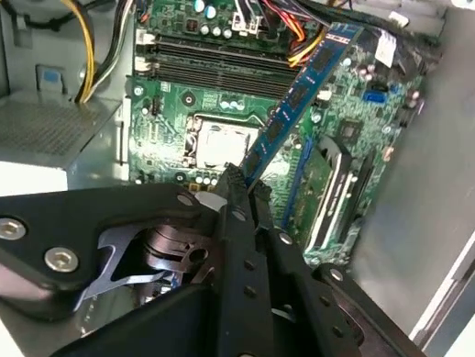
To reach the horizontal middle of the picture, the dark bluish ram seen at (341, 36) must slide left.
Since the green motherboard seen at (205, 95) won't move, the dark bluish ram seen at (341, 36) must go to the left in the image to meet it.
In terms of distance from the viewer, the green motherboard seen at (205, 95) is, compared with the dark bluish ram seen at (341, 36), farther.
